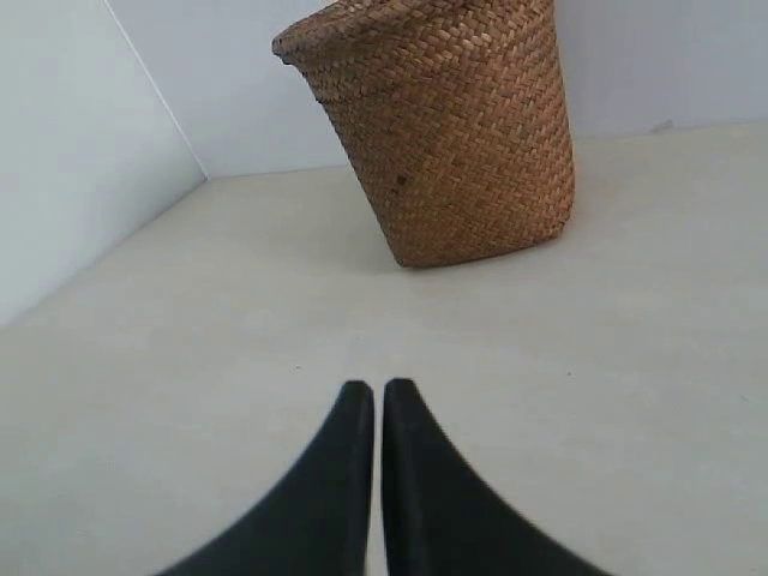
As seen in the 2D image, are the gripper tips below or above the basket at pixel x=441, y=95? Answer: below
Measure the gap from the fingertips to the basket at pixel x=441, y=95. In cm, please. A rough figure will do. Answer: 37
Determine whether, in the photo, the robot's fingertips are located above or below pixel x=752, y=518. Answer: above
